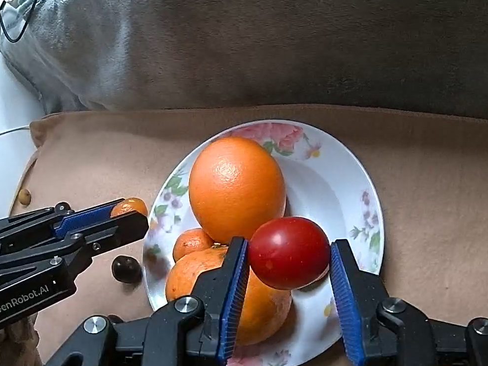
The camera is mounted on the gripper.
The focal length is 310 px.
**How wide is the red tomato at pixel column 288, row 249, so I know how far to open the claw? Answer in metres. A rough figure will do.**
~0.03 metres.

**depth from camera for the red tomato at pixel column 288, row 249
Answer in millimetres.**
~106 millimetres.

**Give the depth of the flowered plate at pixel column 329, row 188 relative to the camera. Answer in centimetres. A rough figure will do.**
~20 centimetres.

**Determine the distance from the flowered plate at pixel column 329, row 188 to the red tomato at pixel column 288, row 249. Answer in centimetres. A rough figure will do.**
~10 centimetres.

